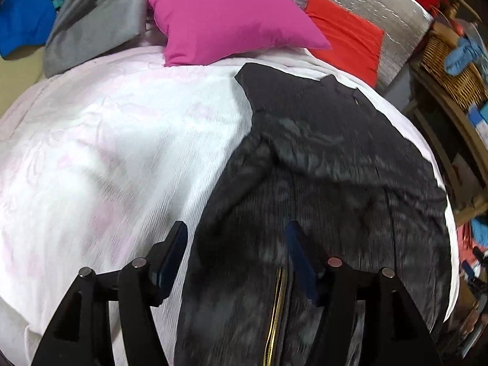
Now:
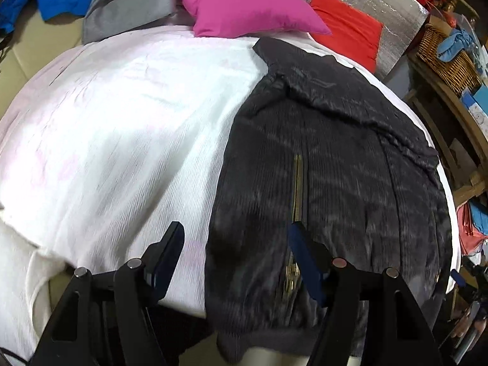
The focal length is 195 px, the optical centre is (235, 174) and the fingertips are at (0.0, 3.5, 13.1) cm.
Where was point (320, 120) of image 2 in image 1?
[317, 197]
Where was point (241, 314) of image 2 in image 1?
out of view
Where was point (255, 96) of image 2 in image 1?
[230, 178]
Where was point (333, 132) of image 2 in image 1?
[333, 211]
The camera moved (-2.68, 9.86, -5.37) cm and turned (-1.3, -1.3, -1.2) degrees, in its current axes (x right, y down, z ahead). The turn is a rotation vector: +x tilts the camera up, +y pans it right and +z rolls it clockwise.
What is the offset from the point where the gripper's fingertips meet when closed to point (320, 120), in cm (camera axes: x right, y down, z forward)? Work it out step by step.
In image 1: (317, 197)
Lens distortion: too large to triangulate
Depth by eye ≈ 24.4 cm
Right of the camera ≈ 11.8 cm
Down from the camera ≈ -7.5 cm
From the fingertips = (right, down, depth) − fingertips = (11.8, -7.5, 24.4) − (0.0, 3.5, 13.1) = (11.8, -11.0, 11.3) cm
Would the fingertips close on that exact spot? no
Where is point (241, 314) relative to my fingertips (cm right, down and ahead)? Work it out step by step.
In image 1: out of view, so can't triangulate
Depth by eye ≈ 12.7 cm
Right of the camera ≈ 0.5 cm
Down from the camera ≈ 11.2 cm
From the fingertips = (right, down, depth) − fingertips = (0.5, 11.2, 12.7) − (0.0, 3.5, 13.1) = (0.5, 7.7, -0.4) cm
Would the fingertips close on that exact spot? no
